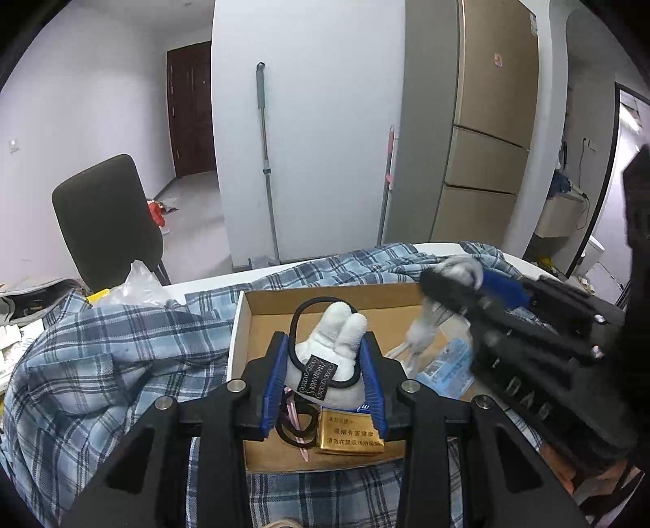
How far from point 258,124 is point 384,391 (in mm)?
1239

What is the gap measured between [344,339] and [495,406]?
0.07m

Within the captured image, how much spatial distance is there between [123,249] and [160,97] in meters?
3.21

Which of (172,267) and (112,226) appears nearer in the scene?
(112,226)

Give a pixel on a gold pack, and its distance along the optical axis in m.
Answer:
[349, 437], 0.163 m

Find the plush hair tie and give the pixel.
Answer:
(331, 349)

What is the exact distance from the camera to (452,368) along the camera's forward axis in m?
0.18

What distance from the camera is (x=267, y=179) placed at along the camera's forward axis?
3.770 ft

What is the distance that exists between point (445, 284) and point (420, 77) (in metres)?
1.21

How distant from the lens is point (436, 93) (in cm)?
76.1

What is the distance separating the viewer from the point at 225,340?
0.24m

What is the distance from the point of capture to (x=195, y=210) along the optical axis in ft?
7.69

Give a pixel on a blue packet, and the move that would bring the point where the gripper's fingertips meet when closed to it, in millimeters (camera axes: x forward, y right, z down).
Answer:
(447, 370), offset (46, 101, 44)

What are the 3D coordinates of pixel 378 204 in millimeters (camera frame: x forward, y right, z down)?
(1410, 315, -412)

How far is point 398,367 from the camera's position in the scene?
0.09m

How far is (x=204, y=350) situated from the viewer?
223mm

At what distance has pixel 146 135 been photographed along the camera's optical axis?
82.40 inches

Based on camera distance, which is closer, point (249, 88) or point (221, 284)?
point (221, 284)

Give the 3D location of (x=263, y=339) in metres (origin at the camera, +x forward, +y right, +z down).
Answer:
(0.261, -0.067, 0.071)

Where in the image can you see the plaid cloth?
(114, 358)

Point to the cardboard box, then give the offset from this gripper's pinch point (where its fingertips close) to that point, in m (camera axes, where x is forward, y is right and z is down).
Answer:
(379,300), offset (0.166, 0.067, -0.003)

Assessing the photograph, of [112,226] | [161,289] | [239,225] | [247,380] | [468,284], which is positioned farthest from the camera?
[239,225]
